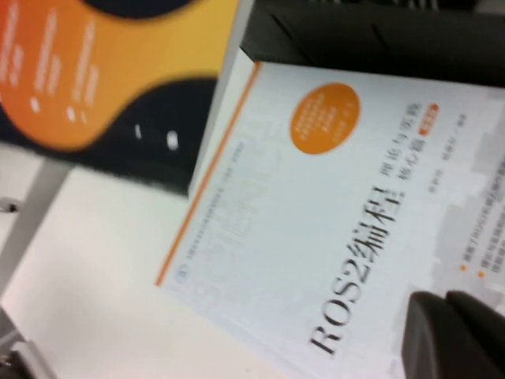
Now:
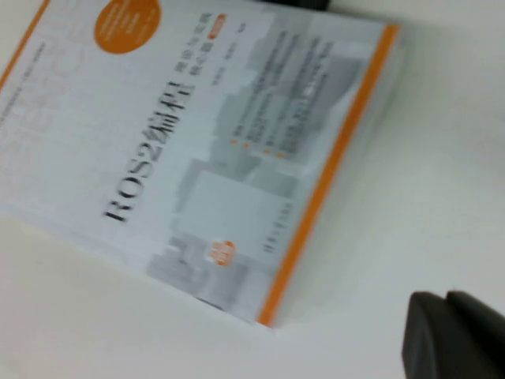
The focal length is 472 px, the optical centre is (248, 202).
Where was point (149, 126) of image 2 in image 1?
[354, 240]
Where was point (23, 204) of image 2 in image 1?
[229, 316]
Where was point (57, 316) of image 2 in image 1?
out of view
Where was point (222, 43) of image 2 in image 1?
[436, 140]
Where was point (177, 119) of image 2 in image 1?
[387, 233]
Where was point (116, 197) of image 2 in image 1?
[322, 322]
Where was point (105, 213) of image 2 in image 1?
[311, 340]
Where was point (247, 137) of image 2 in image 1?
[481, 264]
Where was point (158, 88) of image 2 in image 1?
[362, 195]
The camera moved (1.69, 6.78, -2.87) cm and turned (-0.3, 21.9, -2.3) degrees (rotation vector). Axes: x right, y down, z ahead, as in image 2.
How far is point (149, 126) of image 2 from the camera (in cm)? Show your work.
Same point in image 1: (354, 240)
Lens distortion: small
Corrected for the turn = (354, 240) rotated by (0.3, -21.9, 2.3) degrees = (170, 238)
Shift in y = 238 - 126 = 112 px
Pixels from centre = 238 - 202 = 36 px
Depth = (focal length × move down - pixels from centre × move ahead) / shift = (472 × 6.78 - 36 × (-2.87)) / 112 = (3200.16 - (-103.32)) / 112 = 3303.48 / 112 = 29.5 cm
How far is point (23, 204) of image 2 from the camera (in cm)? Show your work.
Same point in image 1: (229, 316)
Lens distortion: small
Corrected for the turn = (229, 316) rotated by (0.3, -21.9, 2.3) degrees = (31, 320)
Shift in y = 320 - 204 = 116 px
Pixels from centre = 320 - 202 = 118 px
Depth = (focal length × move down - pixels from centre × move ahead) / shift = (472 × 6.78 - 118 × (-2.87)) / 116 = (3200.16 - (-338.66)) / 116 = 3538.82 / 116 = 30.5 cm
